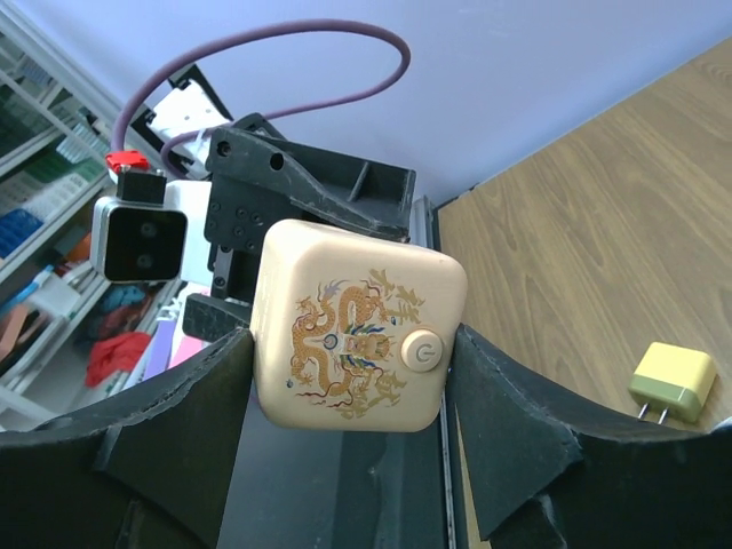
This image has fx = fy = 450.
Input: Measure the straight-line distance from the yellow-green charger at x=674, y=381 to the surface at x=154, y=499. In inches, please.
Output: Somewhere around 13.2in.
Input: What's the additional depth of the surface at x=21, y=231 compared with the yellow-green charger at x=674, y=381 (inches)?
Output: by 63.4in
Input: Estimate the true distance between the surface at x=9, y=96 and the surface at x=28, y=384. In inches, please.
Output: I'd say 50.9in.
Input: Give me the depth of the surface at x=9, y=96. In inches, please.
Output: It's about 78.1in away.
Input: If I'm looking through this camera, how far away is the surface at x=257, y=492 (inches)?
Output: About 21.5in.
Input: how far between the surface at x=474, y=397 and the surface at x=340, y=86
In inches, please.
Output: My estimate is 25.9in.
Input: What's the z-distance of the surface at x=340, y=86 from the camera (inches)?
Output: The camera is 26.9in from the surface at x=340, y=86.
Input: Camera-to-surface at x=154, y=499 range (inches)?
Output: Estimated at 3.1in.
